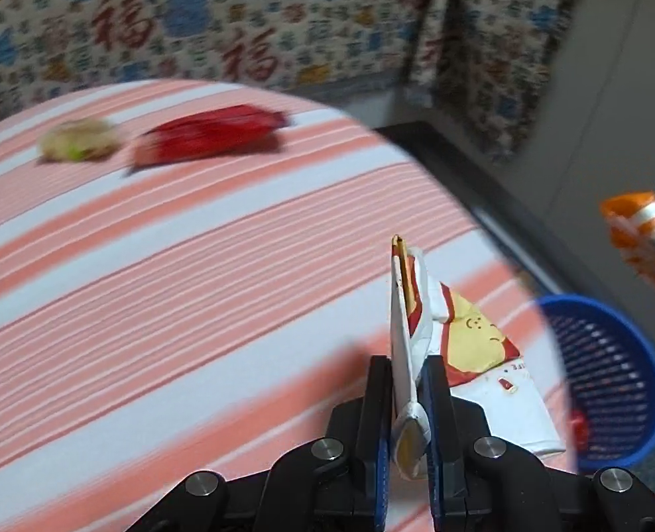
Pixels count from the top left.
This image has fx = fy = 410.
how much deeper in the frame is pixel [335, 146] than the round striped table near [142, 303]
1) 11.0 centimeters 2) 5.8 centimeters 3) 20.9 centimeters 4) 39.9 centimeters

1) 11.0 centimeters

how much deeper in the frame is the crumpled yellowish scrap near [79, 140] than pixel [382, 415]
1) 19.9 centimeters 2) 29.7 centimeters 3) 13.3 centimeters

1) 19.9 centimeters

The crumpled yellowish scrap near [79, 140] is how far from the round striped table near [142, 303]?
1) 18.4 centimeters 2) 36.0 centimeters

1) 18.4 centimeters

If you measured from the camera, would pixel [212, 96] or the red wrapper near [209, 137] be closer?
1) the red wrapper near [209, 137] 2) pixel [212, 96]

1) the red wrapper near [209, 137]

